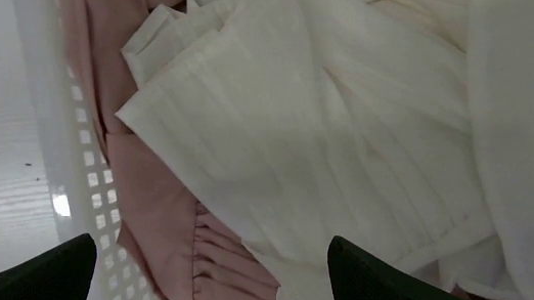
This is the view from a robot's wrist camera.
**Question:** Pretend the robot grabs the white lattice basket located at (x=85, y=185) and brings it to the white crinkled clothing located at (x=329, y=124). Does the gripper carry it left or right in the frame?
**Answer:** Right.

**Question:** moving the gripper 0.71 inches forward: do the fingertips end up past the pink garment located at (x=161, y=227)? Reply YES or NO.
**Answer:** NO.

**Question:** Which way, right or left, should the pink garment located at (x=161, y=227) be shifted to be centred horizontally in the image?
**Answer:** Right.

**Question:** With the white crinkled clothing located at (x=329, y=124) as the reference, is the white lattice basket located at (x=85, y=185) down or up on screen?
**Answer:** Down.

